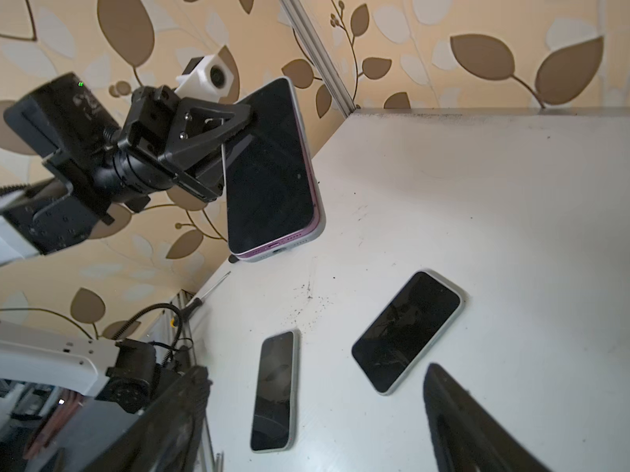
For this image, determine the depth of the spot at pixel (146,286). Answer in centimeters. 73.4
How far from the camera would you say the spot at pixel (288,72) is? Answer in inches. 28.7
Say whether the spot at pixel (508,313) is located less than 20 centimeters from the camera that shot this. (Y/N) N.
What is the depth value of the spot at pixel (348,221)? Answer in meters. 0.531
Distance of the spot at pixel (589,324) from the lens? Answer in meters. 0.251
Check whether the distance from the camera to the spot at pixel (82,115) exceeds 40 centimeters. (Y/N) N.
